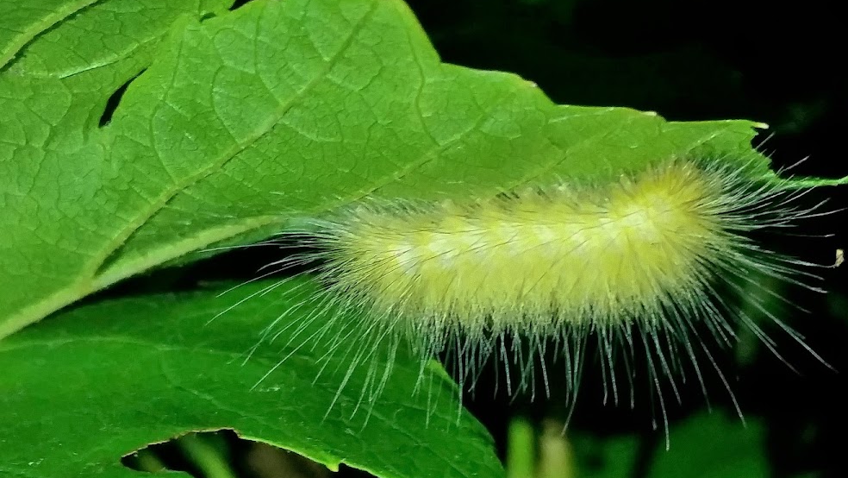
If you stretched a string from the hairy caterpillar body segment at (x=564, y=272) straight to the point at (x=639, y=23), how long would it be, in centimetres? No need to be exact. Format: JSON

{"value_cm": 5}

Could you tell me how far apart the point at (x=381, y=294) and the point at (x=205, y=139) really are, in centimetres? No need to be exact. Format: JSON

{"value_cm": 3}

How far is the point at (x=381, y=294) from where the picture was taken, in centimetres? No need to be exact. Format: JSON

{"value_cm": 14}

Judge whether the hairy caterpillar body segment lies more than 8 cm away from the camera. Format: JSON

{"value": true}

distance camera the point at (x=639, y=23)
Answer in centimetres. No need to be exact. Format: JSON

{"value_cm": 17}

